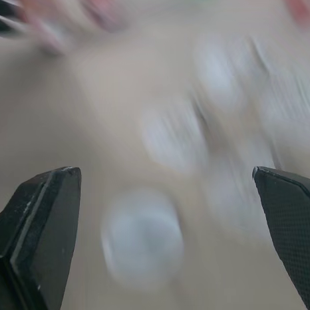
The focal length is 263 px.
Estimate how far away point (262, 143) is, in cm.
25.3
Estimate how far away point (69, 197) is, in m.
0.083
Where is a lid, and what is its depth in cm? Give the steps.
Location: (141, 240)
Opposite edges: (103, 248), (181, 233)
Apparent size = sqrt((181 - 103)^2 + (248 - 233)^2) = 79 px
True size: about 6.8 cm
Distance from the camera = focal length * true size / apparent size = 263 * 6.8 / 79 = 22.6 cm
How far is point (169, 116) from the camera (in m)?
0.304
